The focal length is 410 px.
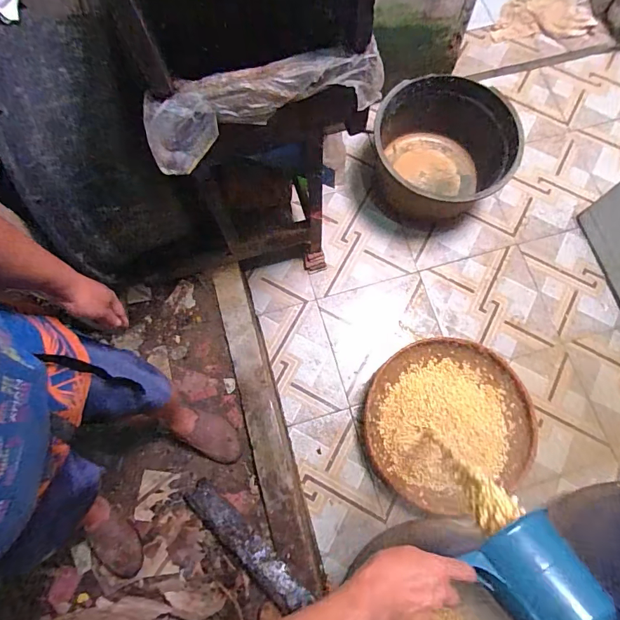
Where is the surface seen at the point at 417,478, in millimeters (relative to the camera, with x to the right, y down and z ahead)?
(338, 529, 1296)

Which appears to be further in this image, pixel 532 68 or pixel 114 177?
pixel 532 68

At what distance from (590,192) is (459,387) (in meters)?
0.958

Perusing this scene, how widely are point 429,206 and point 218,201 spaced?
83.8 centimetres

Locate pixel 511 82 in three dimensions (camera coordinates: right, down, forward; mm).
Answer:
(842, -951, 1730)

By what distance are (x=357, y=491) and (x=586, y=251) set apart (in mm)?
1240

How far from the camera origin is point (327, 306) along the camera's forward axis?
1.511 meters

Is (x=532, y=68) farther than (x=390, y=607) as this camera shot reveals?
Yes

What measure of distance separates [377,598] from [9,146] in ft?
3.194

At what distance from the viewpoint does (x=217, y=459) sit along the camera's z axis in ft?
4.064

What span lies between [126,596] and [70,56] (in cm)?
132.5

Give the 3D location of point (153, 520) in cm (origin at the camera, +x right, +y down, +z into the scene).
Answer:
(-44.9, 60.4, 118.6)

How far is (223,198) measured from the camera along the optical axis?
1.143 m

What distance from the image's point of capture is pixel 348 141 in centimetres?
161.8

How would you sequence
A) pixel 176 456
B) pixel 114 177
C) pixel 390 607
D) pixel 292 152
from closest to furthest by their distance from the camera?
1. pixel 390 607
2. pixel 114 177
3. pixel 292 152
4. pixel 176 456

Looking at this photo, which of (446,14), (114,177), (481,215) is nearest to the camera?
(114,177)

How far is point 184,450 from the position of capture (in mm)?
1264

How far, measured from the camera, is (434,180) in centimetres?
165.2

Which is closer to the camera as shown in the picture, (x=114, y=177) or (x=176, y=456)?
(x=114, y=177)

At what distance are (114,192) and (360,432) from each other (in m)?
1.011

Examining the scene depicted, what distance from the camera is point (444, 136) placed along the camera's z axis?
5.488ft

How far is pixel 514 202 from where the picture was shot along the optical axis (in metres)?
1.627

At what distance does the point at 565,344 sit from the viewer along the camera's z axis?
1.473m
